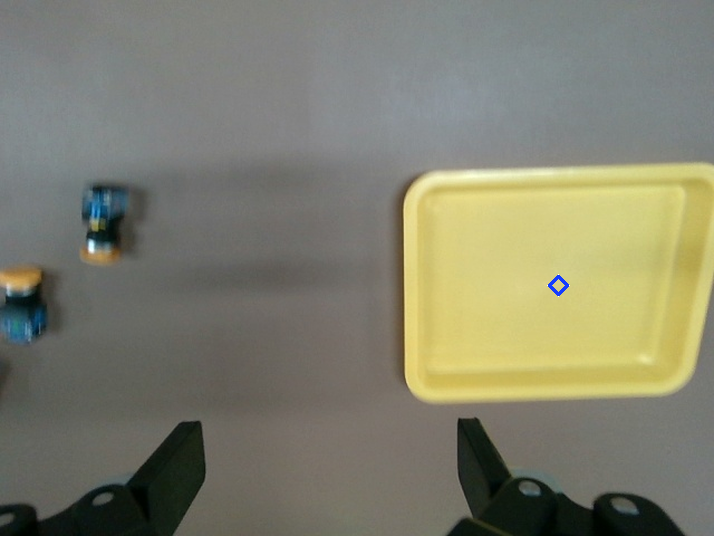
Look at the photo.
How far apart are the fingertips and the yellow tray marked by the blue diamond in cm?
40.6 cm
